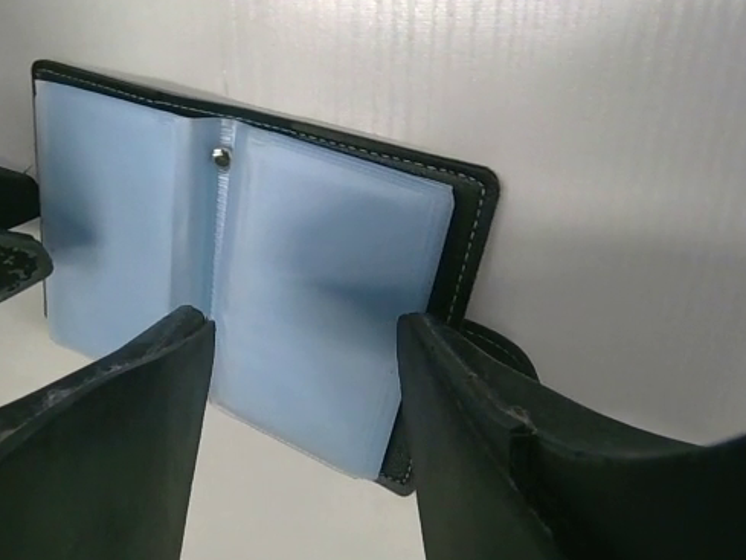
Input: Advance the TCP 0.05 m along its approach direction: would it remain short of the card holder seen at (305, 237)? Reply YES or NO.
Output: NO
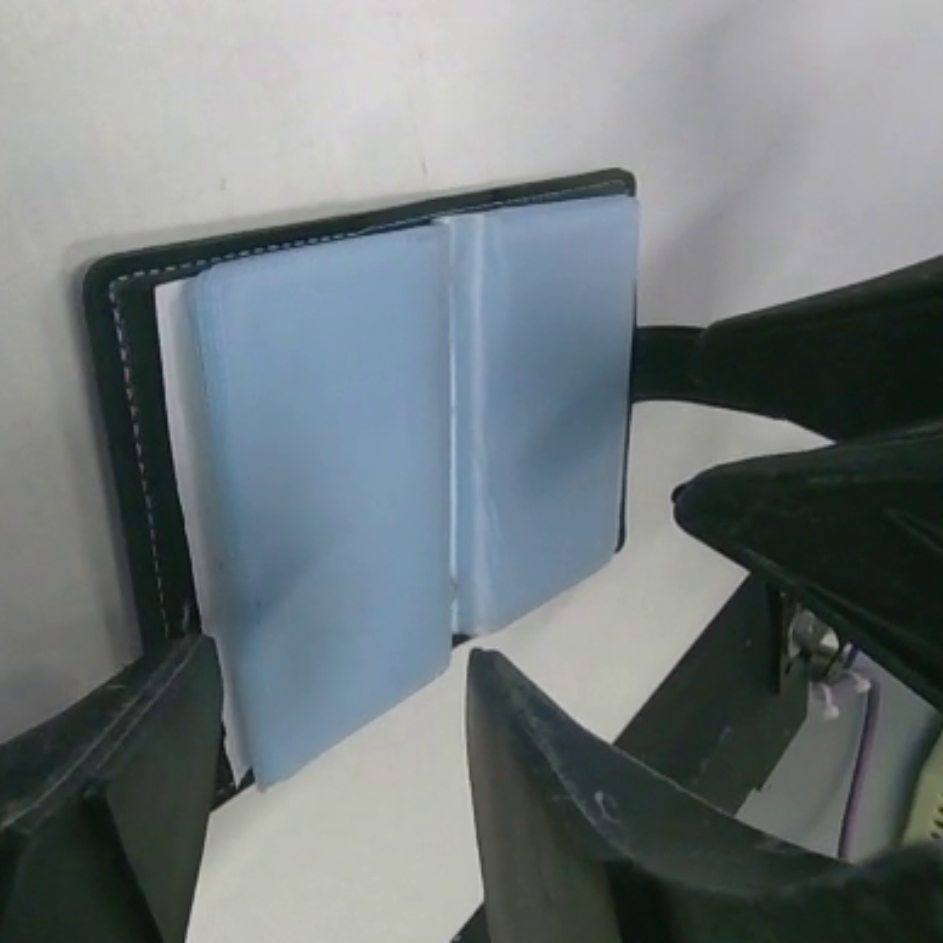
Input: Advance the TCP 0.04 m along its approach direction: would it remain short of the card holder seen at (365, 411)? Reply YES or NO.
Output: YES
